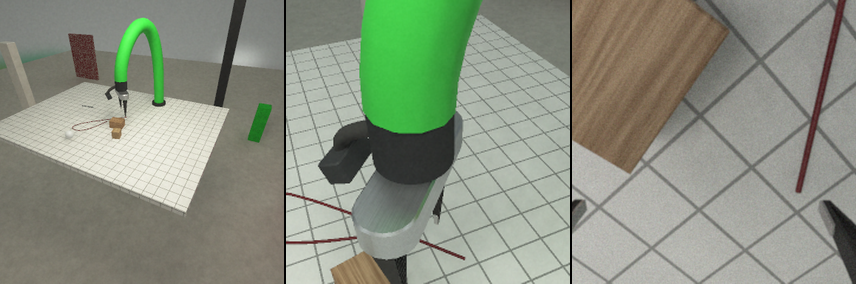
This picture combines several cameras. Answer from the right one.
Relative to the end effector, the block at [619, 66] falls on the left.
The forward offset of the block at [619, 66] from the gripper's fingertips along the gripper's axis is 0.7 in.
